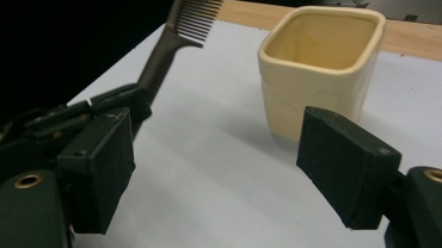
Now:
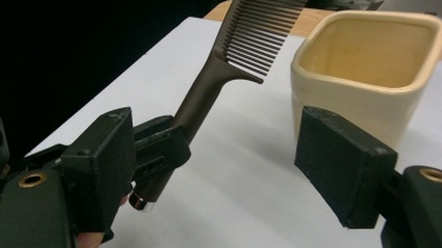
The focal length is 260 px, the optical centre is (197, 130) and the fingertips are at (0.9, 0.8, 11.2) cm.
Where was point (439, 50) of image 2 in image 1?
[377, 39]
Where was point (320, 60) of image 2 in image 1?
[288, 50]
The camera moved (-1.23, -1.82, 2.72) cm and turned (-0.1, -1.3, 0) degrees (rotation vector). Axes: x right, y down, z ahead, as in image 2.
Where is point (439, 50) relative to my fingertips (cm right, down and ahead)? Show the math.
Match in image 1: (377, 39)
Lens distortion: small
Without the rotation = (377, 39) rotated by (0.1, 1.3, 0) degrees = (386, 37)
Parallax in x = 386 − 439 = -53 px
Pixels from centre = 386 − 197 = 189 px
Depth = (focal length × move right − pixels from centre × move ahead) ÷ parallax = (260 × (-1.23) − 189 × 2.72) ÷ (-53) = (-319.8 − 514.08) ÷ (-53) = -833.88 ÷ (-53) = 15.7 cm
Right of the camera = (x − centre x) × depth ÷ focal length = (439 − 197) × 15.7 ÷ 260 = 14.6 cm
Down from the camera = (y − centre y) × depth ÷ focal length = (50 − 130) × 15.7 ÷ 260 = -4.8 cm
Offset = (right, down, depth) − fingertips = (14.6, -4.8, 15.7) − (0.9, 0.8, 11.2) = (13.7, -5.6, 4.5) cm
Is that point where the fingertips would close? no
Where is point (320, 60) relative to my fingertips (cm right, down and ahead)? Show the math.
Match in image 1: (288, 50)
Lens distortion: small
Without the rotation = (288, 50) rotated by (0.1, 1.3, 0) degrees = (295, 49)
Parallax in x = 295 − 320 = -25 px
Pixels from centre = 295 − 197 = 98 px
Depth = (focal length × move right − pixels from centre × move ahead) ÷ parallax = (260 × (-1.23) − 98 × 2.72) ÷ (-25) = (-319.8 − 266.56) ÷ (-25) = -586.36 ÷ (-25) = 23.5 cm
Right of the camera = (x − centre x) × depth ÷ focal length = (320 − 197) × 23.5 ÷ 260 = 11.1 cm
Down from the camera = (y − centre y) × depth ÷ focal length = (60 − 130) × 23.5 ÷ 260 = -6.3 cm
Offset = (right, down, depth) − fingertips = (11.1, -6.3, 23.5) − (0.9, 0.8, 11.2) = (10.2, -7.1, 12.3) cm
Is that point where the fingertips would close? no
